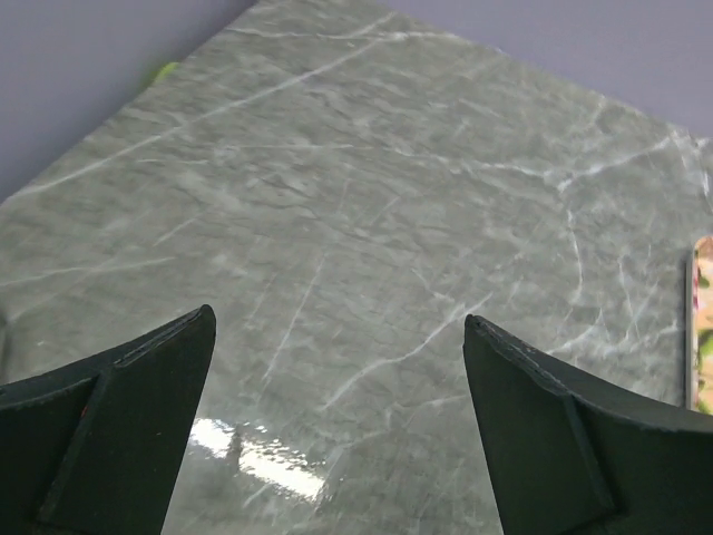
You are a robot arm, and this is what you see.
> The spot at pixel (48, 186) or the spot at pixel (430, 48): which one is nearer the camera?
the spot at pixel (48, 186)
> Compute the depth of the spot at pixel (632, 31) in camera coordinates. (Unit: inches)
~15.1 inches
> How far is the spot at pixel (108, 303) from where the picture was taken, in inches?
~9.3 inches
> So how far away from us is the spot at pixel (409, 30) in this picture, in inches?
~17.1 inches
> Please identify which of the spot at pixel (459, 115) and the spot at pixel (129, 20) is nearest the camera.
the spot at pixel (129, 20)
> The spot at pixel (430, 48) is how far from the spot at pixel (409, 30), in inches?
~1.3 inches
